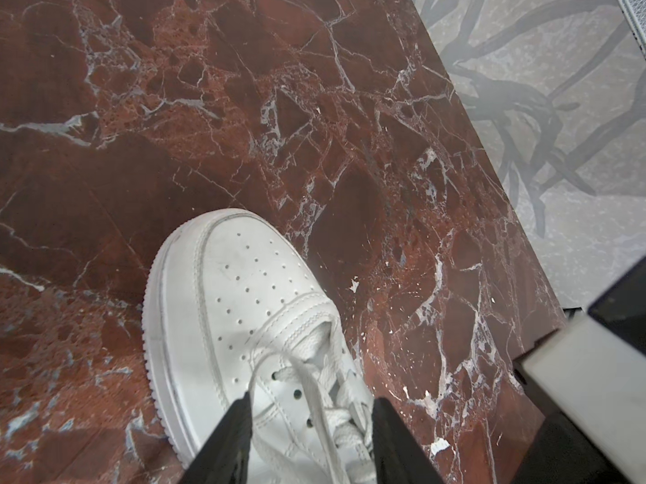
What distance along the pointing axis separates the jaws from the shoe at (239, 315)? Use cm.
=> Estimated 5.7 centimetres.
Could you tell me how far to the left or right the shoe at (239, 315) is from the fingers? Use cm.
=> Maybe 3.4 centimetres to the left.
